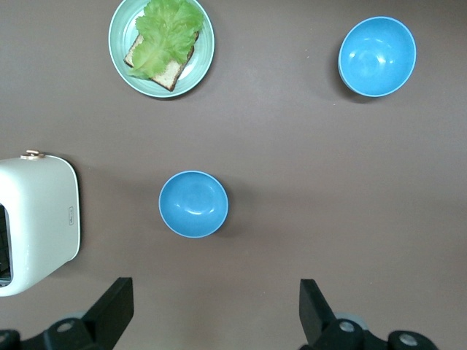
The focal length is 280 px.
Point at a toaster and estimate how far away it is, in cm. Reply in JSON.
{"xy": [39, 200], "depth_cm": 48.2}
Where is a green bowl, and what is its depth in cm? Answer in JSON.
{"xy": [122, 30], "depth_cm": 53.2}
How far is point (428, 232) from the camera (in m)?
0.593
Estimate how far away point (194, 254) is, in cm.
62.0
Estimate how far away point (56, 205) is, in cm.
52.5
